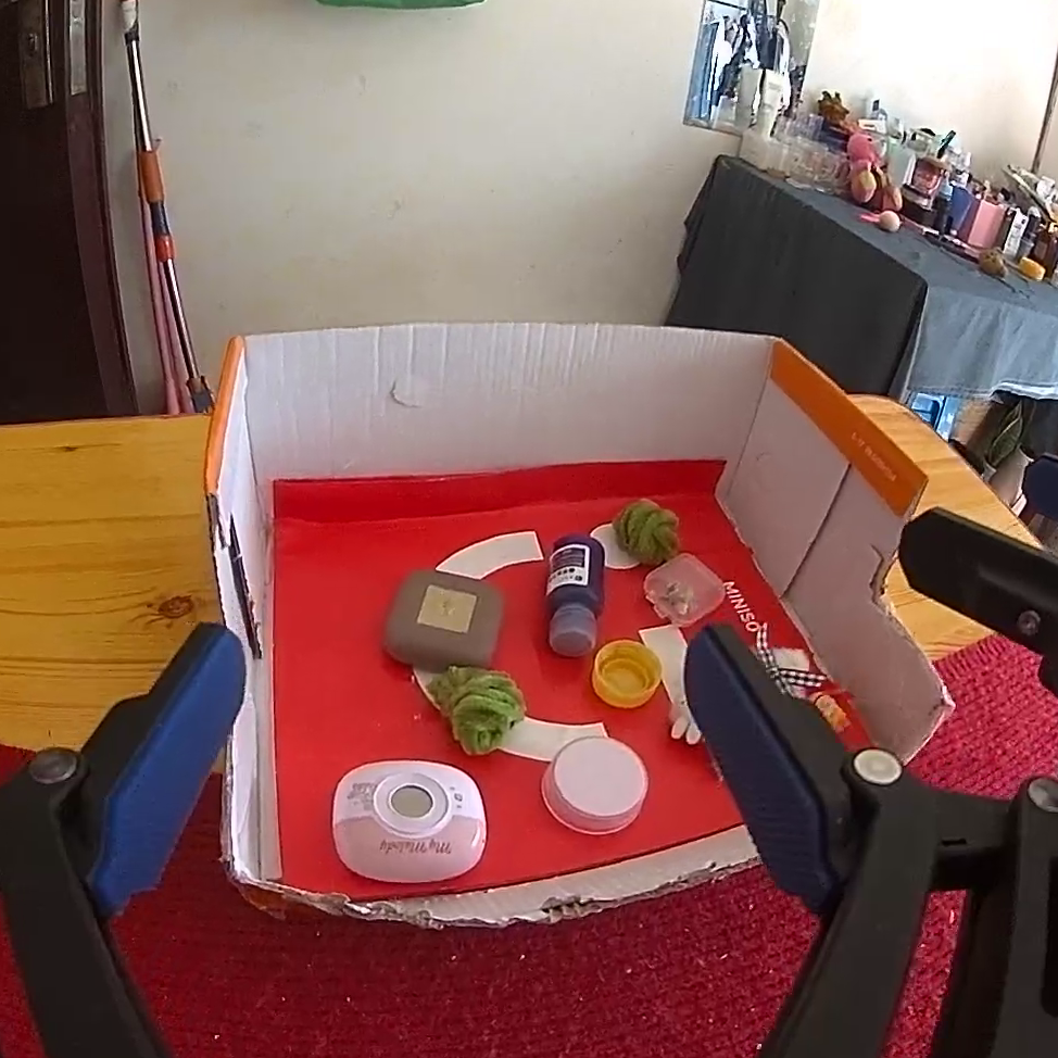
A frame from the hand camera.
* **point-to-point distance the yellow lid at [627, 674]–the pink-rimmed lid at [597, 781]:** 2.5in
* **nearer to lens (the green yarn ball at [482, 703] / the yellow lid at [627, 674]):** the green yarn ball
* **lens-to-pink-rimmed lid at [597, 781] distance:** 8.8in
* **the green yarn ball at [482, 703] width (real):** 1.1in
